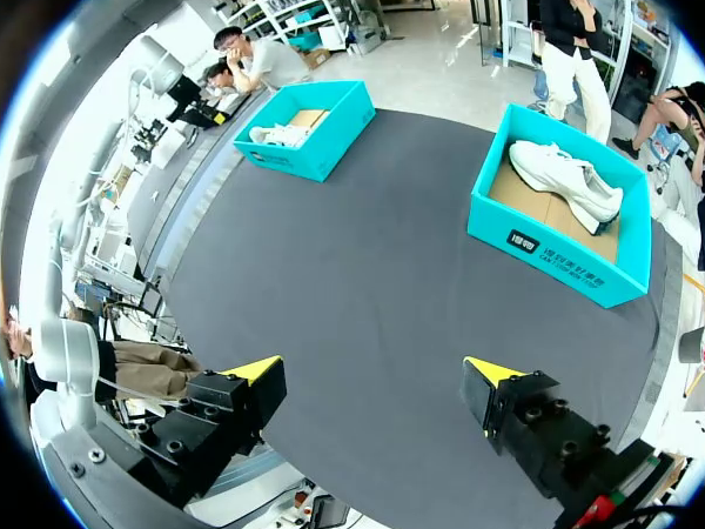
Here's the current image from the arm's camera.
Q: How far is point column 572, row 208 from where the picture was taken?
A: 370 mm
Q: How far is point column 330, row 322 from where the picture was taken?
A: 511 mm
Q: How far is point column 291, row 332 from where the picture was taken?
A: 537 mm
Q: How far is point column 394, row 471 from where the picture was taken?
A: 359 mm
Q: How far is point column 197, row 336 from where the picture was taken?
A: 661 mm
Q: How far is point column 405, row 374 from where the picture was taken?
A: 422 mm
